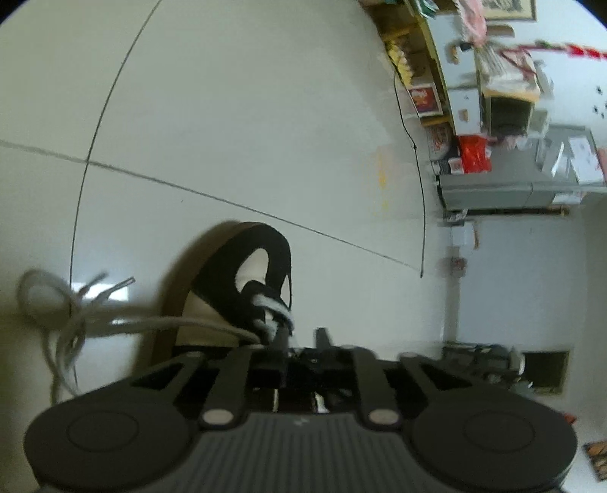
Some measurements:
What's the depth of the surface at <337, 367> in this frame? 4.1 inches
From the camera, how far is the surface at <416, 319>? 40.6 inches
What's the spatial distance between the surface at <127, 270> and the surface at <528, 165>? 94.1 inches
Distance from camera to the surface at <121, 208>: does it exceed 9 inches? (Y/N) N
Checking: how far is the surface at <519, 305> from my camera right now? 117.7 inches
